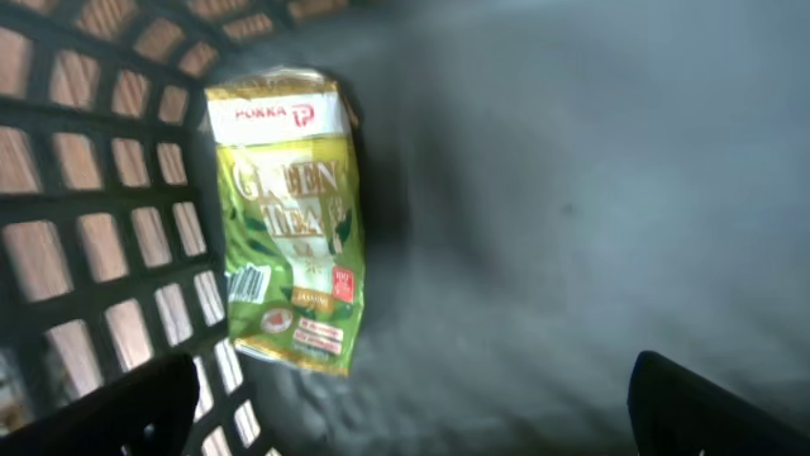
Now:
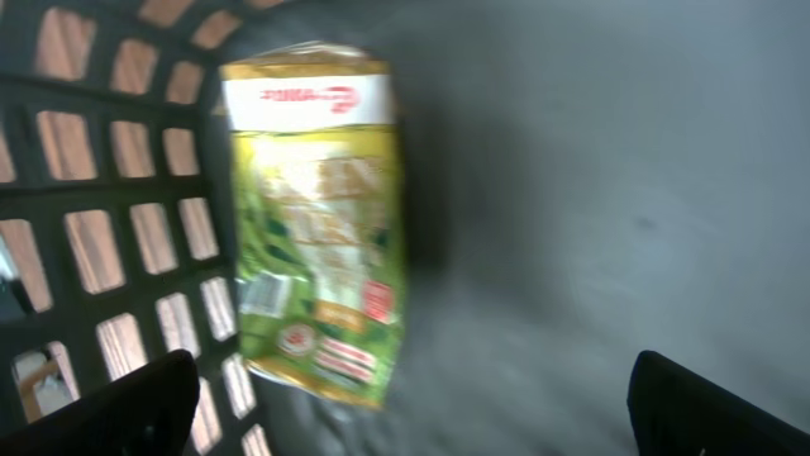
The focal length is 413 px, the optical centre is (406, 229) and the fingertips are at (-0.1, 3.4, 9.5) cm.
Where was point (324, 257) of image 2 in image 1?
[296, 248]
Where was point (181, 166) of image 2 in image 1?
[172, 175]
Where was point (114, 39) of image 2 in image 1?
[112, 71]
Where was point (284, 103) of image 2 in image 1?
[256, 119]
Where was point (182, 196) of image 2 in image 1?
[175, 201]
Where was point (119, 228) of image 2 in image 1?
[122, 228]
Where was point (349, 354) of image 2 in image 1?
[322, 330]
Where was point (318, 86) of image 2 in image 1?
[282, 104]
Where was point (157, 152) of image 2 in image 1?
[152, 164]
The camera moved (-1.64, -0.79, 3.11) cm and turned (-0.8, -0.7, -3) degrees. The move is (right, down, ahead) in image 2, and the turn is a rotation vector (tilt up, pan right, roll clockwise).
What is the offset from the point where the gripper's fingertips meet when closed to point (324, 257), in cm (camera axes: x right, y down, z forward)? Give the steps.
Match in image 1: (296, 248)
Lens distortion: small
Without the rotation = (296, 248) rotated by (0.8, 0.7, 3) degrees = (301, 237)
Parallax in x = 301 − 324 = -23 px
Pixels from centre = 301 − 406 = -105 px
Depth = (focal length × move right − pixels from centre × move ahead) / parallax = (413 × (-1.64) − (-105) × 3.11) / (-23) = (-677.32 − (-326.55)) / (-23) = -350.77 / (-23) = 15.3 cm
Right of the camera = (x − centre x) × depth / focal length = (324 − 406) × 15.3 / 413 = -3.0 cm
Down from the camera = (y − centre y) × depth / focal length = (257 − 229) × 15.3 / 413 = 1.0 cm
From the fingertips = (right, down, depth) − fingertips = (-3.0, 1.0, 15.3) − (-0.1, 3.4, 9.5) = (-2.9, -2.4, 5.8) cm
Between the fingers? no
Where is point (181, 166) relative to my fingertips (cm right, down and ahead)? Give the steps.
Match in image 1: (172, 175)
Lens distortion: small
Without the rotation = (172, 175) rotated by (0.8, 0.7, 3) degrees = (181, 158)
Parallax in y = 158 − 166 = -8 px, too small to triangulate
Depth ≈ 17.6 cm
Right of the camera = (x − centre x) × depth / focal length = (181 − 406) × 17.6 / 413 = -9.6 cm
Down from the camera = (y − centre y) × depth / focal length = (166 − 229) × 17.6 / 413 = -2.7 cm
From the fingertips = (right, down, depth) − fingertips = (-9.6, -2.7, 17.6) − (-0.1, 3.4, 9.5) = (-9.5, -6.1, 8.1) cm
Between the fingers? no
